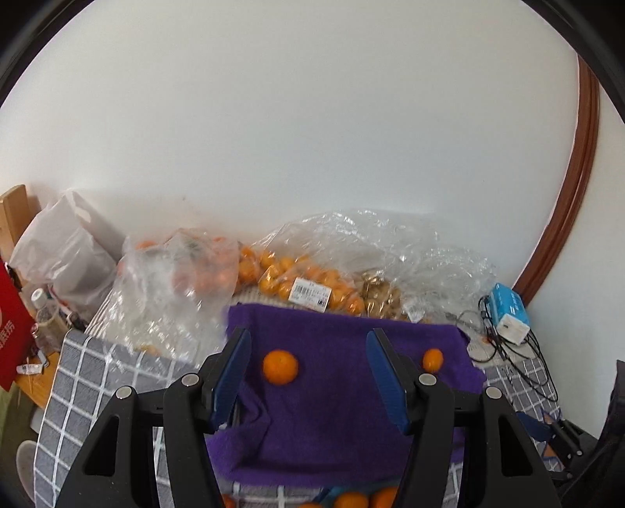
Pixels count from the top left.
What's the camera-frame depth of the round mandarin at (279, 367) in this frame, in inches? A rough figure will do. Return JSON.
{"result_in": 10}
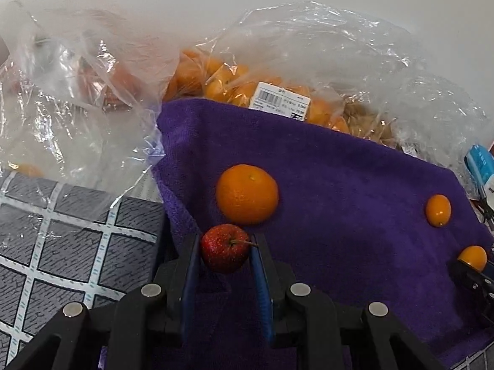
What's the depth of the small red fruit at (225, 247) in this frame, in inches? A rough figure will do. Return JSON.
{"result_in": 4}
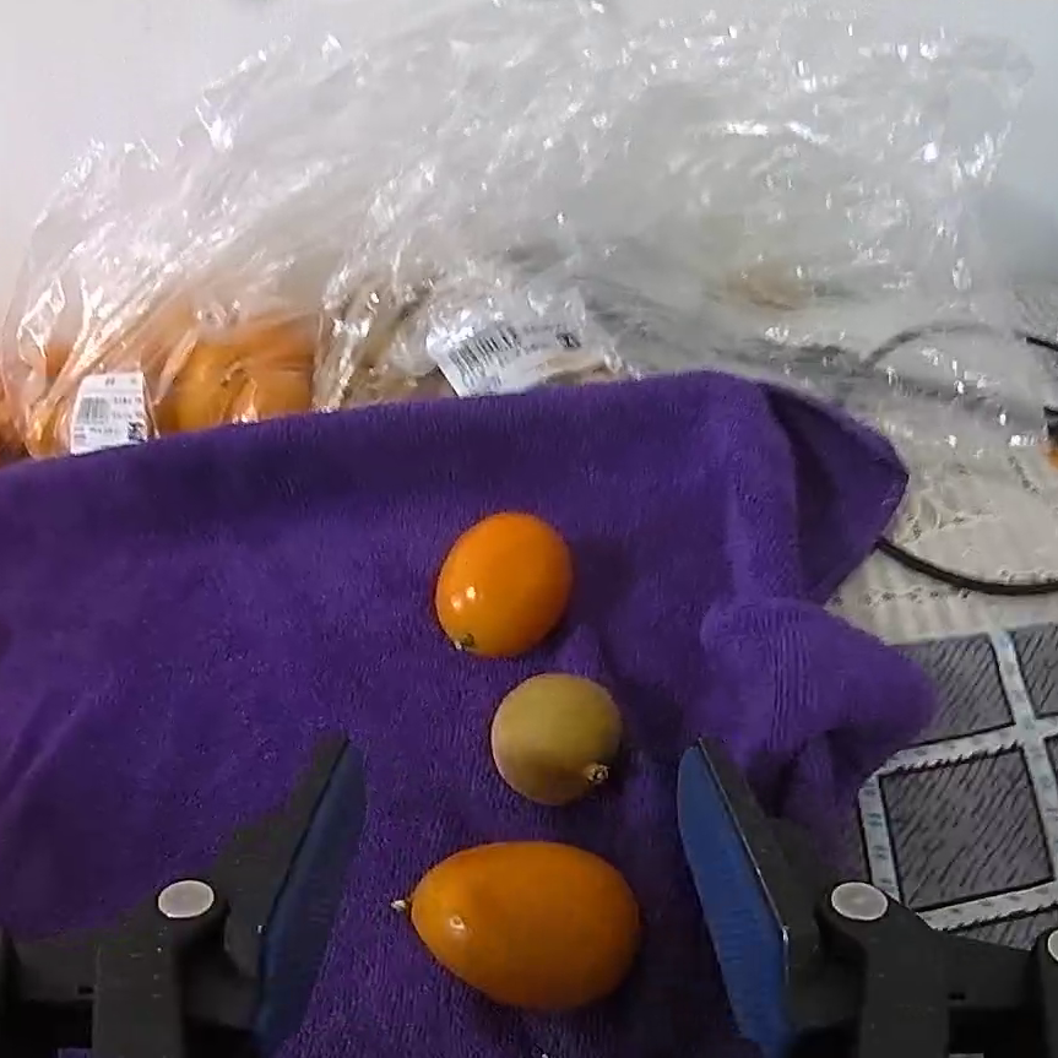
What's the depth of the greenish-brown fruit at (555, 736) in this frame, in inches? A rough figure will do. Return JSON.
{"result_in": 6}
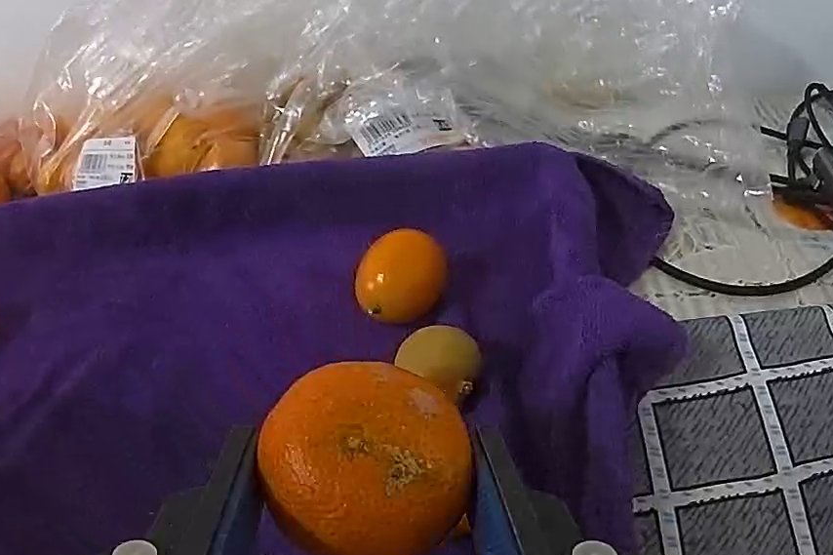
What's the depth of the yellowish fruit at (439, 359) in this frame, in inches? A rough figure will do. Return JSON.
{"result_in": 7}
